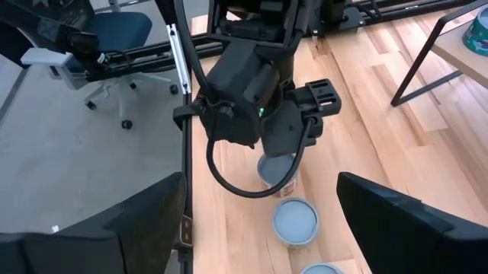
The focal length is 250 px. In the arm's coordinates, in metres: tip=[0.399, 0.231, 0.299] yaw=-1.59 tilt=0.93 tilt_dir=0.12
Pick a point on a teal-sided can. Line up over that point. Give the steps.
Teal-sided can: at (475, 37)
Where the gripper would land: (288, 258)
Error right in the image ≈ 0.269 m
Error up in the image ≈ 0.239 m
Image right, in the arm's axes = (cos(yaw), sin(yaw)) = (cos(-1.59), sin(-1.59)) = (-0.019, -1.000)
Image up, in the arm's axes = (-sin(yaw), cos(yaw)) = (1.000, -0.019)
Move = error right * image right + error up * image up = 0.269 * (-0.019, -1.000) + 0.239 * (1.000, -0.019) = (0.234, -0.274) m
New position = tip + move = (0.399, 0.231) + (0.234, -0.274) = (0.633, -0.043) m
Length of the move = sqrt(0.234^2 + (-0.274)^2) = 0.360 m
Lined up to begin with (within 0.02 m)? 0.360 >= 0.02, so no
